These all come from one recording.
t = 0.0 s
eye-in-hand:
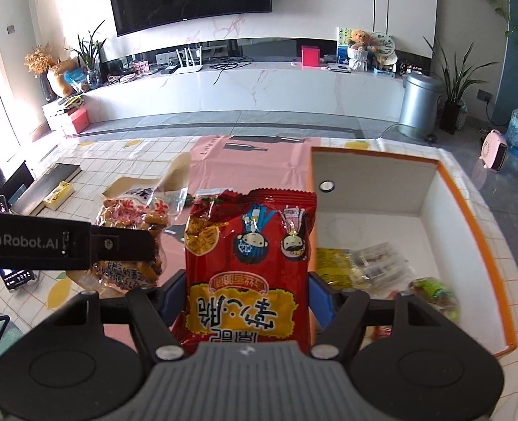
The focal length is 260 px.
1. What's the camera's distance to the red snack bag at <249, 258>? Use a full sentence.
The red snack bag at <249, 258> sits 13.0 centimetres from the camera.
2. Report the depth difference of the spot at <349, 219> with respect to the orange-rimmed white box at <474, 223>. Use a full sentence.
The depth gap between the orange-rimmed white box at <474, 223> and the farther spot at <349, 219> is 16.7 centimetres.
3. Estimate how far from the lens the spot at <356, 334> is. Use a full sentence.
The distance between the lens and the spot at <356, 334> is 6.7 centimetres.
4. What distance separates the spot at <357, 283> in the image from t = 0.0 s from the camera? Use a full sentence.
The spot at <357, 283> in the image from t = 0.0 s sits 29.8 centimetres from the camera.
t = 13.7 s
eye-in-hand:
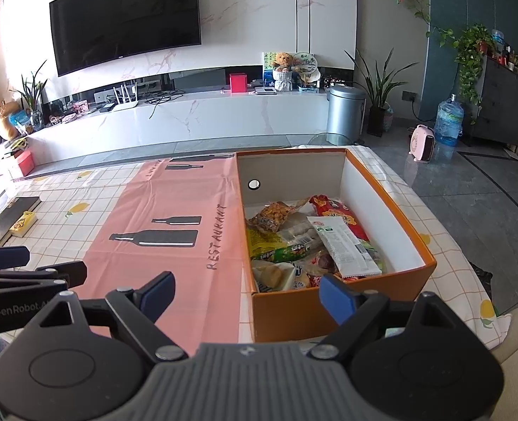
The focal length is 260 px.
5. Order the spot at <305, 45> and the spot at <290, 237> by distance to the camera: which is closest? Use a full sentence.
Between the spot at <290, 237> and the spot at <305, 45>, the nearer to the camera turns out to be the spot at <290, 237>.
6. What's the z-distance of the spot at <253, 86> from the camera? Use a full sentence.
The camera is separated from the spot at <253, 86> by 186.9 centimetres.
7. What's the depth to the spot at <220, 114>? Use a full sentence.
From where the picture was taken, the spot at <220, 114> is about 174.9 centimetres away.
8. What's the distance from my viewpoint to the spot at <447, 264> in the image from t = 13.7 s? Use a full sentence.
The spot at <447, 264> in the image from t = 13.7 s appears at a camera distance of 37.5 centimetres.
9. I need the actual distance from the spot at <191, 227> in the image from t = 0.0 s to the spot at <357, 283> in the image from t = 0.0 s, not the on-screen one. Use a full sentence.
The estimated distance from the spot at <357, 283> in the image from t = 0.0 s to the spot at <191, 227> in the image from t = 0.0 s is 24.0 centimetres.
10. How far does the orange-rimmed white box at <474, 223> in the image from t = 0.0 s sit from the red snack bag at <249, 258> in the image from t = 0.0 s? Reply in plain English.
Straight-line distance, the red snack bag at <249, 258> in the image from t = 0.0 s to the orange-rimmed white box at <474, 223> in the image from t = 0.0 s: 29.2 centimetres.
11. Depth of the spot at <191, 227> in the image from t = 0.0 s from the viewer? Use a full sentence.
The distance from the camera to the spot at <191, 227> in the image from t = 0.0 s is 13.2 centimetres.
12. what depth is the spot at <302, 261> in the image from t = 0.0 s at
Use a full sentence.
The estimated depth of the spot at <302, 261> in the image from t = 0.0 s from the camera is 13.3 centimetres.
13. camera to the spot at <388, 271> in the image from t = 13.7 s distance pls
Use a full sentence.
The estimated depth of the spot at <388, 271> in the image from t = 13.7 s from the camera is 35.6 centimetres.
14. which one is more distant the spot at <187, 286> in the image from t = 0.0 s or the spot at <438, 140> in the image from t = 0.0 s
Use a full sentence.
Between the spot at <438, 140> in the image from t = 0.0 s and the spot at <187, 286> in the image from t = 0.0 s, the one that lies farther from the camera is the spot at <438, 140> in the image from t = 0.0 s.
